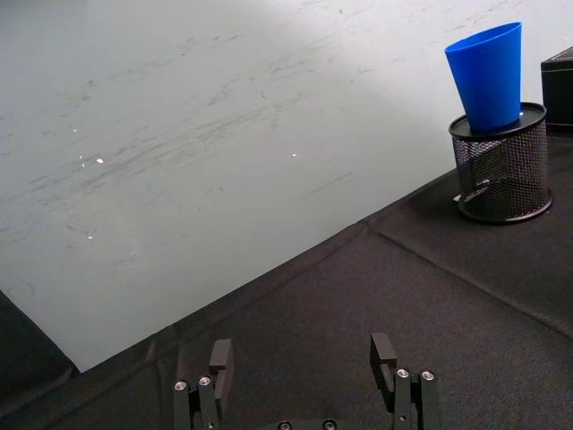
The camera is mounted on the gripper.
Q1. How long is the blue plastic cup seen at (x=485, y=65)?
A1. about 3.7 in

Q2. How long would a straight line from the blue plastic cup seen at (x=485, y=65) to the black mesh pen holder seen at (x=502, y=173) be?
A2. about 4.0 in

